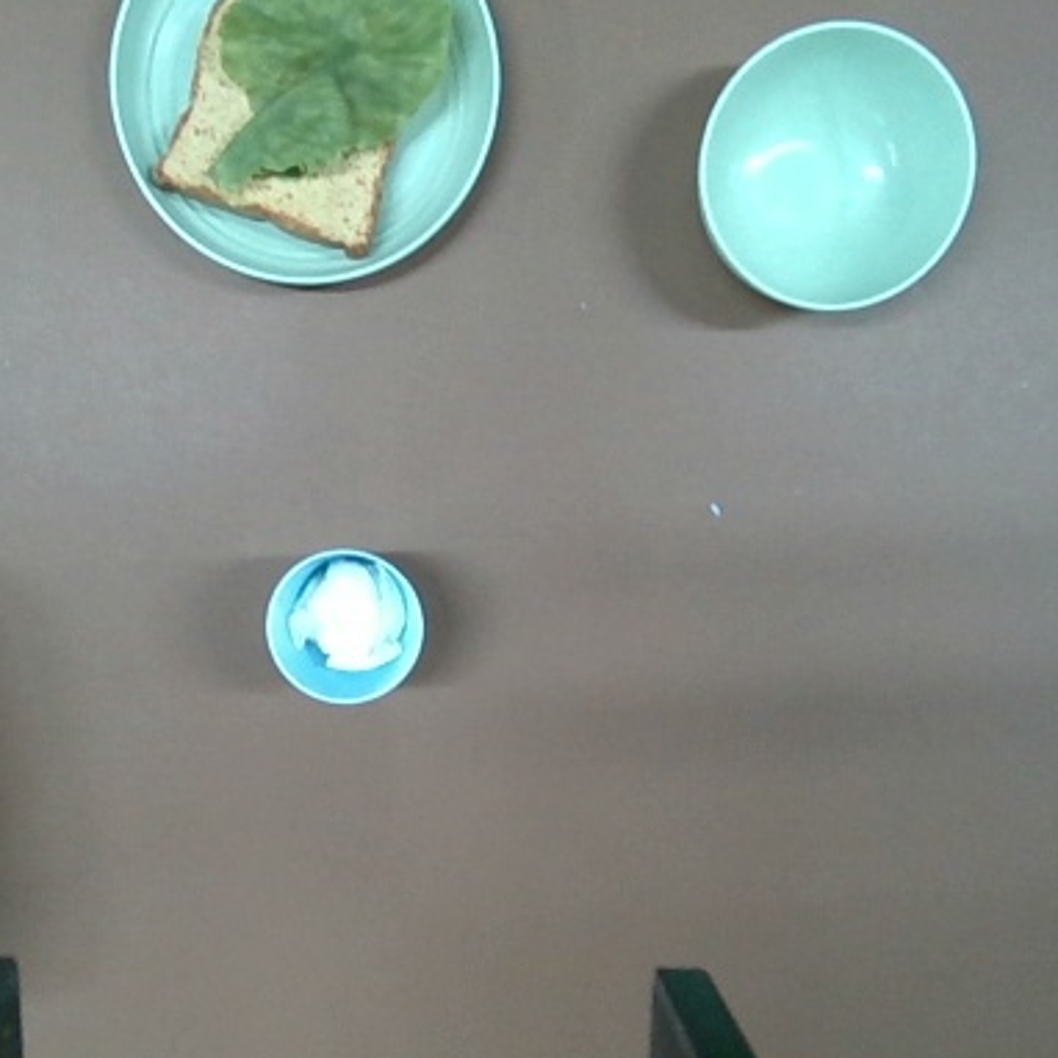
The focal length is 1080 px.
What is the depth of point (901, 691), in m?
0.615
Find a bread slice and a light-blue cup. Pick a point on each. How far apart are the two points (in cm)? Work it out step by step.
Bread slice: pixel (330, 206), depth ≈ 55.1 cm
Light-blue cup: pixel (835, 164), depth ≈ 55.9 cm
Difference in the image plane ≈ 26.5 cm
Depth difference = 55.9 - 55.1 = 0.8 cm
Total distance = sqrt(difference in the image plane^2 + depth difference^2) = sqrt(26.5^2 + 0.8^2) = 26.5 cm
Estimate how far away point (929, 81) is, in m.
0.518
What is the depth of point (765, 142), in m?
0.554
